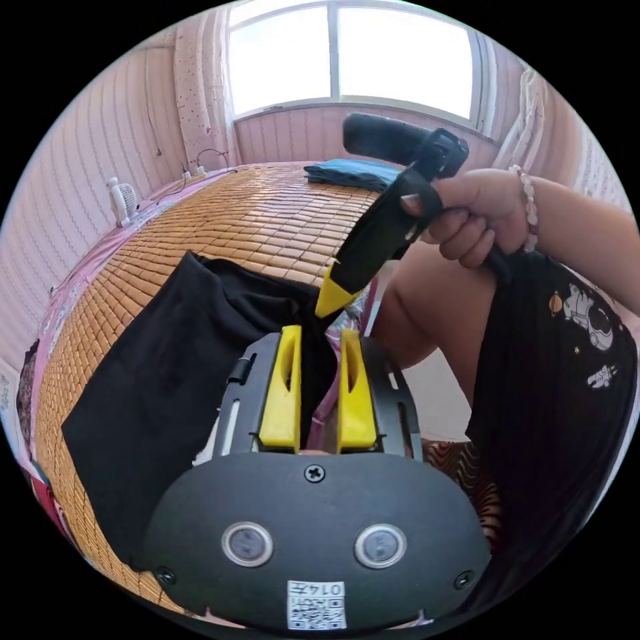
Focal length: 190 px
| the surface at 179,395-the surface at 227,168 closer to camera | the surface at 179,395 |
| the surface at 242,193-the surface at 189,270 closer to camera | the surface at 189,270 |
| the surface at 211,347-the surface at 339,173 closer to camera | the surface at 211,347 |
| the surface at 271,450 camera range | 6.0 cm |
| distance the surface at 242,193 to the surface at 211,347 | 68.6 cm |
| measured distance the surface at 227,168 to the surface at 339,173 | 113.2 cm |
